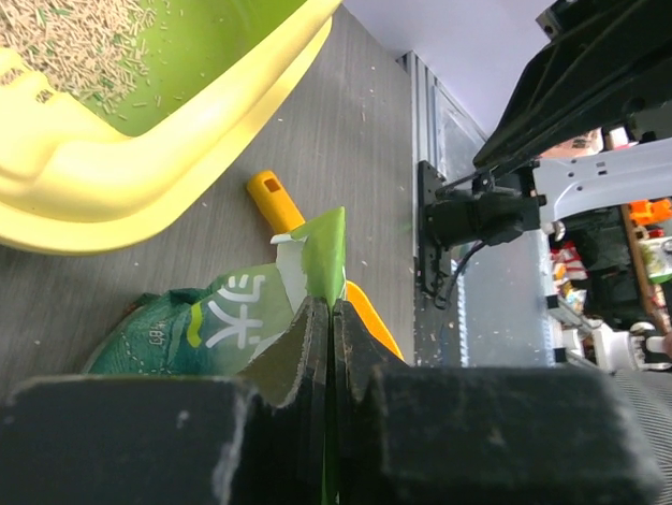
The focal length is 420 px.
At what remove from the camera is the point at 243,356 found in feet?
0.555

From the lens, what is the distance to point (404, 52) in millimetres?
694

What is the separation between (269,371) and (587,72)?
0.214 meters

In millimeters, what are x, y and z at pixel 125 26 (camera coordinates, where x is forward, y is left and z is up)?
(303, 152, 163)

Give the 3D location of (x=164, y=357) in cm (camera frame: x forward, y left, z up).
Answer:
(18.2, 7.4, -4.5)

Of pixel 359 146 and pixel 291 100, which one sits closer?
pixel 291 100

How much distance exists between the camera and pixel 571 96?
21.2 centimetres

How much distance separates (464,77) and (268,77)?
0.609 meters

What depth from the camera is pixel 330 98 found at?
48.6 centimetres

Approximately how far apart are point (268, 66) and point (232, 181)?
0.141 metres

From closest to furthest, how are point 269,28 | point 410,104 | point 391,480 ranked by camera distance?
point 391,480 → point 269,28 → point 410,104

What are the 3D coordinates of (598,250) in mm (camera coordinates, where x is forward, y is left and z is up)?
(2880, -1814, 11)

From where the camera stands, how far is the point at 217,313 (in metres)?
0.179

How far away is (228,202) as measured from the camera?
343mm

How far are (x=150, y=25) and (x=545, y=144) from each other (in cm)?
29.8

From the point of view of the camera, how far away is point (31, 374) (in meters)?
0.221

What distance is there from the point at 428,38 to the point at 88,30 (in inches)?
21.00

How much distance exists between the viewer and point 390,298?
47.9cm

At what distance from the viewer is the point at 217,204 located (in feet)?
1.097

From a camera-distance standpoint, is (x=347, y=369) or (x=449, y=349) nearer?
(x=347, y=369)

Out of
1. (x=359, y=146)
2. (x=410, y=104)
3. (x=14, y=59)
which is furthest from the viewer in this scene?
(x=410, y=104)

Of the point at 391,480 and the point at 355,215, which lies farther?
the point at 355,215

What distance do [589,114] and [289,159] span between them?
26.4cm
